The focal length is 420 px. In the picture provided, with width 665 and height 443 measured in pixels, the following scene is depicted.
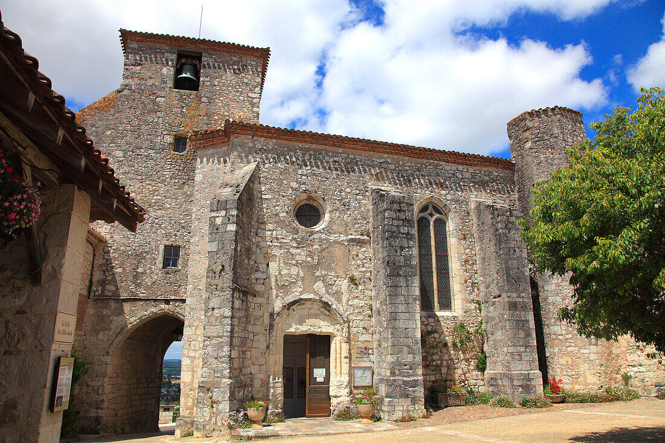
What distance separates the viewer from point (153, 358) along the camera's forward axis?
617 inches

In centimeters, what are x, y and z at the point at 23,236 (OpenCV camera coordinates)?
(-374, 18, 506)

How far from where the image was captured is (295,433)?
9.17 m

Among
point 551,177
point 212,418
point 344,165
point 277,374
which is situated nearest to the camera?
point 551,177

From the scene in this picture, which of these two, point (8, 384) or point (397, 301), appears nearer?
point (8, 384)

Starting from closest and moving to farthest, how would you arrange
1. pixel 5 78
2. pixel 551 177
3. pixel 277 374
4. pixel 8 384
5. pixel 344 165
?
pixel 5 78
pixel 8 384
pixel 551 177
pixel 277 374
pixel 344 165

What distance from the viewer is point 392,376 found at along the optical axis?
10.5 m

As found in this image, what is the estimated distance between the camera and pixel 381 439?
8.37 m

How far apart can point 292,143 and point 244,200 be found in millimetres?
2839

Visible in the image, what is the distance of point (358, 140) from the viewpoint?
43.5 feet

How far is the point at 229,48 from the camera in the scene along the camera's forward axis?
16016 millimetres

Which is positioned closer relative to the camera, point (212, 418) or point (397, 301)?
point (212, 418)

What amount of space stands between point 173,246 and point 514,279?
1040cm

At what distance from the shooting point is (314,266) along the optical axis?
12.1 m

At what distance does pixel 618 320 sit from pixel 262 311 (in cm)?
796

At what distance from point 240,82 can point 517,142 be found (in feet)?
34.3

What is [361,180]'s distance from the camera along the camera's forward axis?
13.2m

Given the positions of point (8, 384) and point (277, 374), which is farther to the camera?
point (277, 374)

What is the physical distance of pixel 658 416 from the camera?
29.3 ft

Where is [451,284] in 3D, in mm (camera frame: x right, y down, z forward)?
(3826, 2025, 13484)

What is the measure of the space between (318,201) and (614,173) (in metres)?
7.99

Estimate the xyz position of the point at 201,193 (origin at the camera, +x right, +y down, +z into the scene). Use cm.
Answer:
(-390, -83, 1242)

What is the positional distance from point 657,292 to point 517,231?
6866 mm
